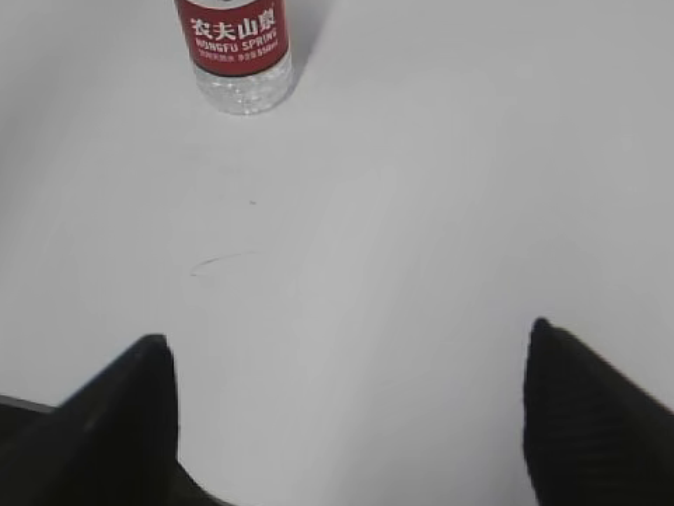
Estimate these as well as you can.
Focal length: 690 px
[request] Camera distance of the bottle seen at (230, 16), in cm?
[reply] 38.1cm
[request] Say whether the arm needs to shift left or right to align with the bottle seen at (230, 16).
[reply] left
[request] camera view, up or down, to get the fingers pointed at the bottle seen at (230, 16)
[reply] up
